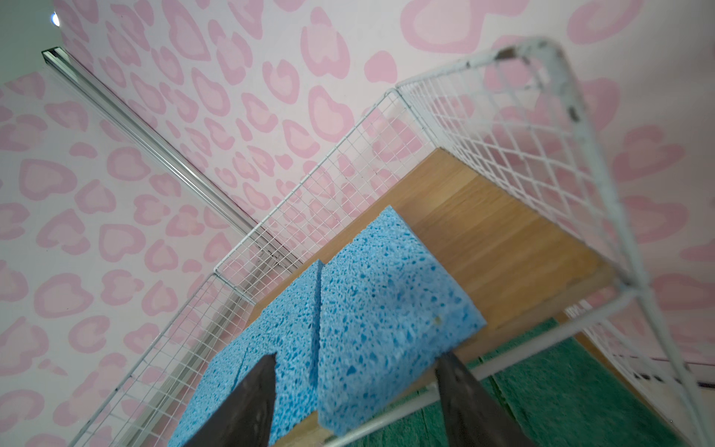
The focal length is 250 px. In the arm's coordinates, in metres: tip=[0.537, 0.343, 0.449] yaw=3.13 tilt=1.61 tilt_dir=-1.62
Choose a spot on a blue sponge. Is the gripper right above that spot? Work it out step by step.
Blue sponge: at (398, 312)
Where the gripper would land: (364, 377)
Gap right in the picture: about 0.022 m
Gap up in the picture: about 0.016 m
Picture right, in the arm's axes = (cos(yaw), sin(yaw)) = (cos(3.13), sin(3.13)) = (-1.000, 0.012)
Picture up, in the arm's axes = (-sin(yaw), cos(yaw)) = (-0.012, -1.000)
Move = gap right * picture right + gap up * picture up = 0.022 * (-1.000, 0.012) + 0.016 * (-0.012, -1.000) = (-0.022, -0.016) m
Goal = tip + move = (0.537, 0.343) + (-0.022, -0.016) = (0.515, 0.327) m
Distance to move = sqrt((-0.022)^2 + (-0.016)^2) = 0.027 m
Lined up (within 0.02 m)? 0.027 >= 0.02, so no
